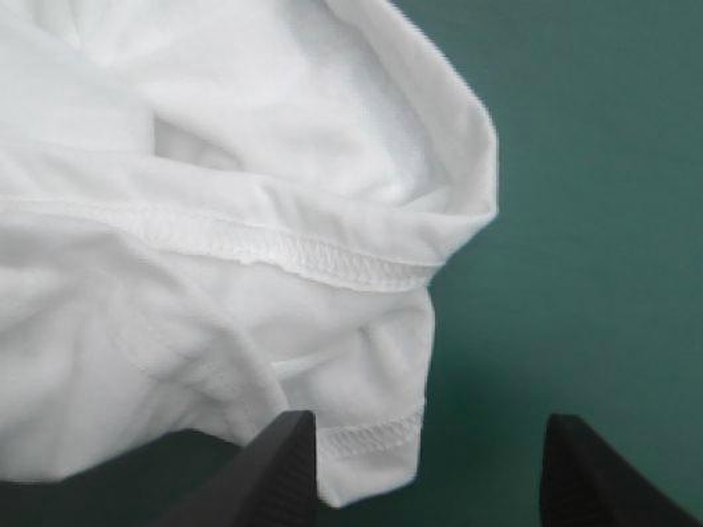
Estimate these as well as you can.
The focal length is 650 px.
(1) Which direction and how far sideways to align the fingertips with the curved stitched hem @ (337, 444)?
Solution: 2.2 centimeters left
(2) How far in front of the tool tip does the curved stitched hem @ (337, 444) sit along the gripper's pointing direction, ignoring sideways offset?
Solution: around 3.3 centimeters
